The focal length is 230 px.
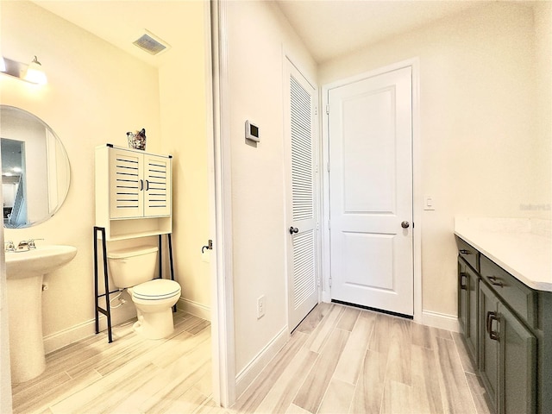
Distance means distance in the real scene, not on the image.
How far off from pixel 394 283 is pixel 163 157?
253 centimetres

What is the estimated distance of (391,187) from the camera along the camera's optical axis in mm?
2154

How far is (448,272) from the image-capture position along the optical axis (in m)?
1.97

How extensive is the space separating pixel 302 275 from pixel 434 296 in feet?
3.76

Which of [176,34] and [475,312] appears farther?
[176,34]

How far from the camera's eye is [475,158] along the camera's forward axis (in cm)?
186

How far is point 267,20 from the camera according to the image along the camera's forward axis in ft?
5.48

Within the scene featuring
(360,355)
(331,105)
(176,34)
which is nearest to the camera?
(360,355)

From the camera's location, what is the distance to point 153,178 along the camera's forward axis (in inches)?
88.5

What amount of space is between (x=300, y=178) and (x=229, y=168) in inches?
38.5

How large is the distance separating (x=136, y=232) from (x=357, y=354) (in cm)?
221

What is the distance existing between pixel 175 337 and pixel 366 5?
3081mm

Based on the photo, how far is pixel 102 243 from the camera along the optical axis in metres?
2.08

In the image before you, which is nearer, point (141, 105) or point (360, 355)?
point (360, 355)

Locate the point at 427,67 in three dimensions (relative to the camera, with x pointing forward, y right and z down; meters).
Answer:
(2.02, 1.31, -1.21)

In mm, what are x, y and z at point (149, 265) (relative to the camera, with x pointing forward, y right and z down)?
(2215, -1201, 554)

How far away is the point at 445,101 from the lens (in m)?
1.95

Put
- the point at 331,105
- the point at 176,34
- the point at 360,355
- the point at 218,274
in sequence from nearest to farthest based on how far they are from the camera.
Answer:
the point at 218,274
the point at 360,355
the point at 176,34
the point at 331,105

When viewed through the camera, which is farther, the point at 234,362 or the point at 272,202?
the point at 272,202

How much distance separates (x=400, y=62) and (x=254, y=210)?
193 cm

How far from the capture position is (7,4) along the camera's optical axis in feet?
5.32

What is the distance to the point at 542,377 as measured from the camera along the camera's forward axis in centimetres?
75

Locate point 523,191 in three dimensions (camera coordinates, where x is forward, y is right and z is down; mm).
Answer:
(1720, 1831, -111)
